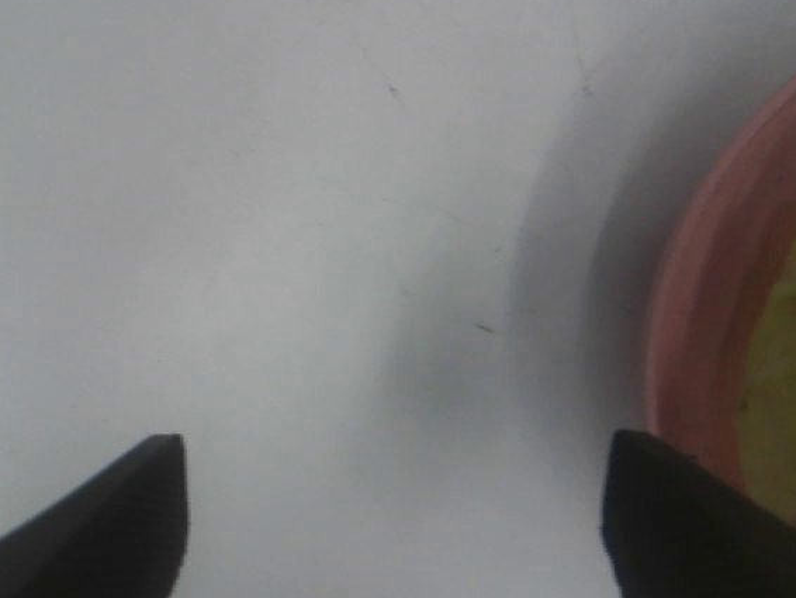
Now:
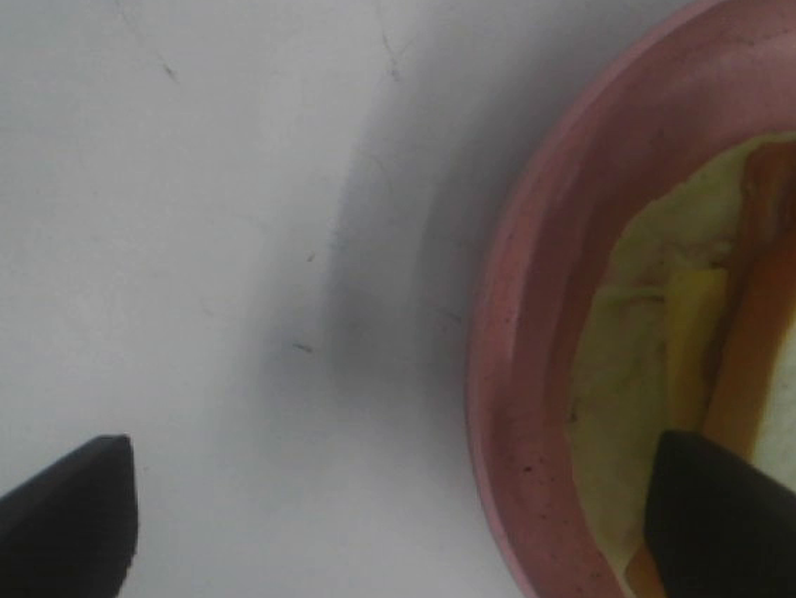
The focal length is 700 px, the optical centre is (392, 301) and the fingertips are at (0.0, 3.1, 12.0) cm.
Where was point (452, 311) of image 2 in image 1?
[623, 303]
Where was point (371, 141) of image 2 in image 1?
[560, 148]
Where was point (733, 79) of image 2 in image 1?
out of view
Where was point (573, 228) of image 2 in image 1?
[754, 230]
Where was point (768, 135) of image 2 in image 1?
out of view
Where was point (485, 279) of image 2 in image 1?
[661, 273]
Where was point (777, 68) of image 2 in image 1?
out of view
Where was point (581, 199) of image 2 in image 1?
[764, 202]
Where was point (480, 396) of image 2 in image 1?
[652, 383]
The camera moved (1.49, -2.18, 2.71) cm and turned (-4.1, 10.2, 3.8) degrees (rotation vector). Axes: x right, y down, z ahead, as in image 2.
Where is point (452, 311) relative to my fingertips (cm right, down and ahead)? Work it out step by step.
Match in image 1: (623, 303)
Lens distortion: small
Corrected for the turn = (623, 303) rotated by (4.1, -10.2, -3.8) degrees = (490, 243)
Parallax in y = 243 - 311 = -68 px
Pixels from centre = 243 - 301 = -58 px
Depth = (focal length × move down - pixels from centre × move ahead) / parallax = (700 × (-2.18) - (-58) × 2.71) / (-68) = (-1526 - (-157.18)) / (-68) = -1368.82 / (-68) = 20.1 cm
Right of the camera = (x - centre x) × depth / focal length = (452 - 392) × 20.1 / 700 = 1.7 cm
Down from the camera = (y - centre y) × depth / focal length = (311 - 301) × 20.1 / 700 = 0.3 cm
From the fingertips = (right, down, depth) - fingertips = (1.7, 0.3, 20.1) - (0.0, 3.1, 12.0) = (1.7, -2.8, 8.1) cm
Between the fingers? no
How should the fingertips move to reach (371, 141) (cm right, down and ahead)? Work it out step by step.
Match in image 1: (560, 148)
Lens distortion: small
Corrected for the turn = (560, 148) rotated by (4.1, -10.2, -3.8) degrees = (422, 92)
Parallax in x = 422 - 371 = 51 px
Pixels from centre = 422 - 392 = 30 px
Depth = (focal length × move right - pixels from centre × move ahead) / parallax = (700 × 1.49 - 30 × 2.71) / 51 = (1043 - 81.3) / 51 = 961.7 / 51 = 18.9 cm
Right of the camera = (x - centre x) × depth / focal length = (371 - 392) × 18.9 / 700 = -0.6 cm
Down from the camera = (y - centre y) × depth / focal length = (141 - 301) × 18.9 / 700 = -4.3 cm
From the fingertips = (right, down, depth) - fingertips = (-0.6, -4.3, 18.9) - (0.0, 3.1, 12.0) = (-0.6, -7.4, 6.9) cm
Between the fingers? no
